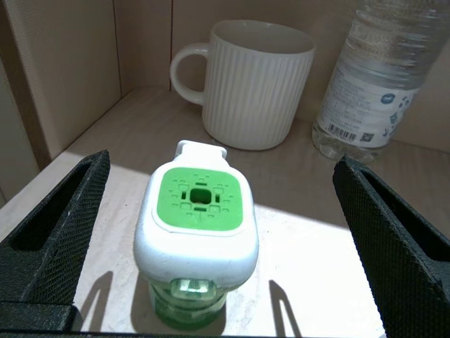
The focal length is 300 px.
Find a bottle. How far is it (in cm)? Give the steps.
Position in the image: (402, 28)
Endpoints: (343, 46), (417, 90)
Span in the image = sqrt((417 - 343)^2 + (90 - 46)^2) = 86 px
Physical span ≈ 6.6 cm
Depth = focal length * physical span / span in the image = 300 * 6.6 / 86 = 23.0 cm
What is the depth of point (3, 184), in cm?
65.5
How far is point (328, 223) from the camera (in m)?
0.222
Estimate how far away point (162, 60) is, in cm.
35.6
